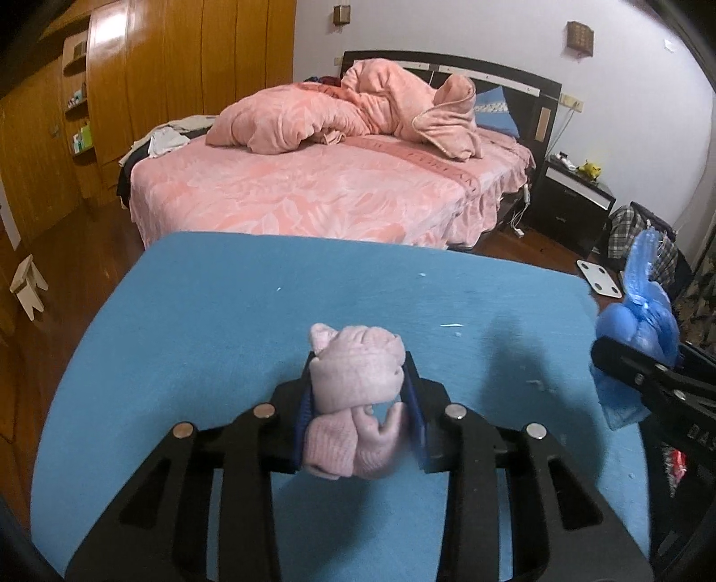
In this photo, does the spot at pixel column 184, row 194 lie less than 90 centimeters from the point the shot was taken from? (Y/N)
Y
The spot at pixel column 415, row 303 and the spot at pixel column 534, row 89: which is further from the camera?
the spot at pixel column 534, row 89
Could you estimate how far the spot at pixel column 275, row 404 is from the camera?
8.0 centimeters
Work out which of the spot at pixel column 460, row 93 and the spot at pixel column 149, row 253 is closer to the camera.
the spot at pixel column 149, row 253
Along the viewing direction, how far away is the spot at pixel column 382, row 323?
22.2 centimeters
